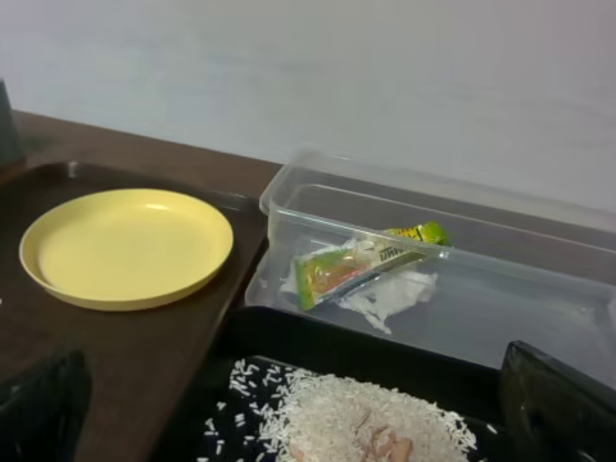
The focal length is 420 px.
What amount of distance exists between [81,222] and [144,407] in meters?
0.234

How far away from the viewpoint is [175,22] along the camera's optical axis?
556 millimetres

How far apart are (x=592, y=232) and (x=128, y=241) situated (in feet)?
1.414

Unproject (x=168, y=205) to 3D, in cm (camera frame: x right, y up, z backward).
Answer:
(-15.4, 2.8, -45.2)

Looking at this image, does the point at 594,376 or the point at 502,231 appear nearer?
the point at 594,376

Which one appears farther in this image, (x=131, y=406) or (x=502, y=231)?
(x=502, y=231)

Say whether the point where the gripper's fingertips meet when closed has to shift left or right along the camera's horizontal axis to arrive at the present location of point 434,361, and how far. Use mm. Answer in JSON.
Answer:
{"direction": "right", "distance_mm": 89}

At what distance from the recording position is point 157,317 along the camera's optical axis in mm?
319

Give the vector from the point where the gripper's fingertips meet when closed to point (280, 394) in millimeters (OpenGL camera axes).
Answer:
(-13, -74, -181)

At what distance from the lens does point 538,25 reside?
48.0cm

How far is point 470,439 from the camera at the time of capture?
269 mm

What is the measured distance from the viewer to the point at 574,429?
0.226ft

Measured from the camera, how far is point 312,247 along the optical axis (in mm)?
357

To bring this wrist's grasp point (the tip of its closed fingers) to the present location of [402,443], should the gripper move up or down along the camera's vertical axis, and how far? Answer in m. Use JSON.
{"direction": "down", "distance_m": 0.095}

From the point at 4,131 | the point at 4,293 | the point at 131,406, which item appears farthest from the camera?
the point at 4,131

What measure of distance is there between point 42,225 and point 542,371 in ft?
1.386

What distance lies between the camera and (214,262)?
1.233 feet

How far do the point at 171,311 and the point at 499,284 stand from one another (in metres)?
0.259

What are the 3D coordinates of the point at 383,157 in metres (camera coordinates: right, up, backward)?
(0.103, 0.103, -0.586)

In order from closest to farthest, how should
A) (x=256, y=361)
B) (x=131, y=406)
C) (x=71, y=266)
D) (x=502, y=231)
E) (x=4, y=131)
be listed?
(x=131, y=406), (x=256, y=361), (x=71, y=266), (x=502, y=231), (x=4, y=131)

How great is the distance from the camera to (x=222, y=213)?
0.475 meters

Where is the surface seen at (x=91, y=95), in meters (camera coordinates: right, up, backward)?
(-0.340, 0.213, -0.632)

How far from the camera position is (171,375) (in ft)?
0.907

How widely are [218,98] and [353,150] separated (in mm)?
208

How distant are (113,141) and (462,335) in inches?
21.33

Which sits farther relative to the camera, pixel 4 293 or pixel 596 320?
pixel 596 320

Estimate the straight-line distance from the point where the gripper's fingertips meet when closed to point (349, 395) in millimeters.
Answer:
205
